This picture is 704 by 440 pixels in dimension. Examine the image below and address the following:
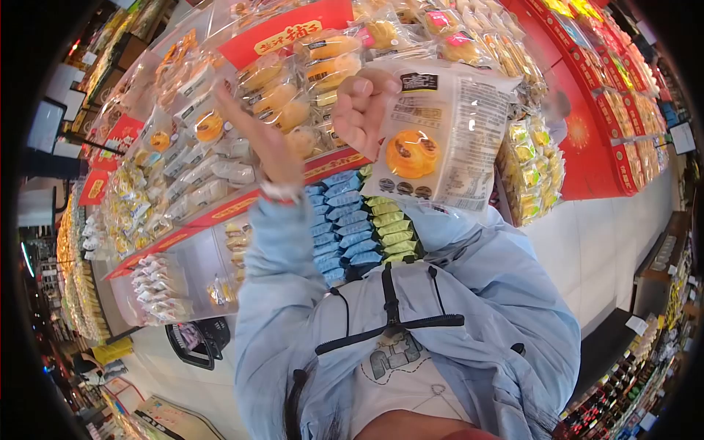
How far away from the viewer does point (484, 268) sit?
0.23 meters

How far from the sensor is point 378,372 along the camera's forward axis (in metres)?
0.18

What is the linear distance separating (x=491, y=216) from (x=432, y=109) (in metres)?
0.24

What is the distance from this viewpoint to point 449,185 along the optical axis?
0.15 m

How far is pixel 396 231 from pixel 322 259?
0.20 m

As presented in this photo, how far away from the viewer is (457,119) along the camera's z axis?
12.3 cm

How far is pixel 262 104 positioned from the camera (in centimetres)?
39.3

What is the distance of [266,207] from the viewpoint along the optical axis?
0.892 feet

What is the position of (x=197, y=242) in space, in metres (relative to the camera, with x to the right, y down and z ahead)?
(-0.665, 0.052, 0.716)

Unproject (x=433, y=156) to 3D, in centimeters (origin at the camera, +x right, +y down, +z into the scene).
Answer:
(4.5, -4.9, 14.1)

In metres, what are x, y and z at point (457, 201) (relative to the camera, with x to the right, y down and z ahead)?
(0.071, -0.022, 0.166)

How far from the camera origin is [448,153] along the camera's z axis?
13.7 centimetres

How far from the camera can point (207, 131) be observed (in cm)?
33.8

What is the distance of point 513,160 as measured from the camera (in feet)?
1.57
